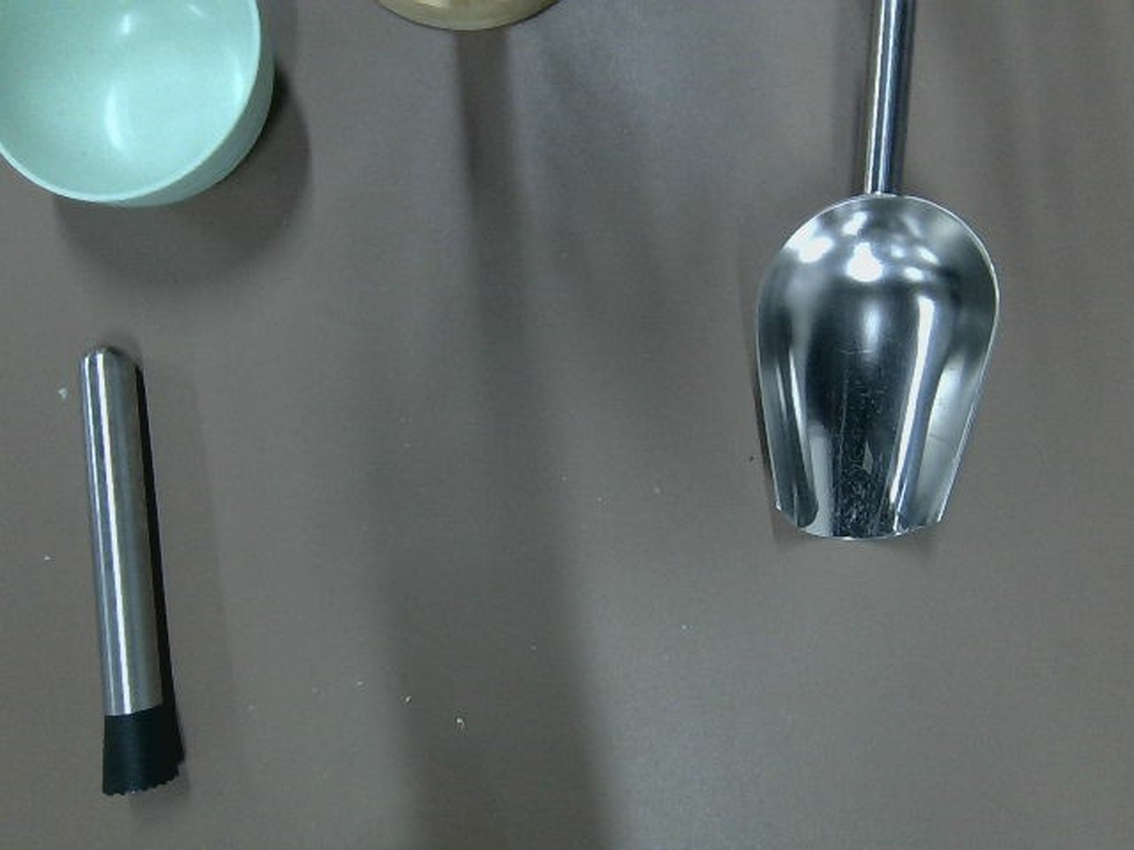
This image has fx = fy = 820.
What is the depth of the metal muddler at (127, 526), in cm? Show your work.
Real size ≈ 20.2 cm
Edge pixels: (118, 352), (143, 788)
Apparent size = √((143 − 118)² + (788 − 352)²) = 437 px
Depth = focal length × real size / apparent size = 820 × 20.2 / 437 = 37.9 cm
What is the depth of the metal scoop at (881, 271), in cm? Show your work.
Real size ≈ 8.7 cm
Edge pixels: (781, 249), (995, 297)
Apparent size = √((995 − 781)² + (297 − 249)²) = 219 px
Depth = focal length × real size / apparent size = 820 × 8.7 / 219 = 32.6 cm
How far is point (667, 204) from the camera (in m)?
0.384
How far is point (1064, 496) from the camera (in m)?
0.360
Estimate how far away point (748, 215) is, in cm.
38.0
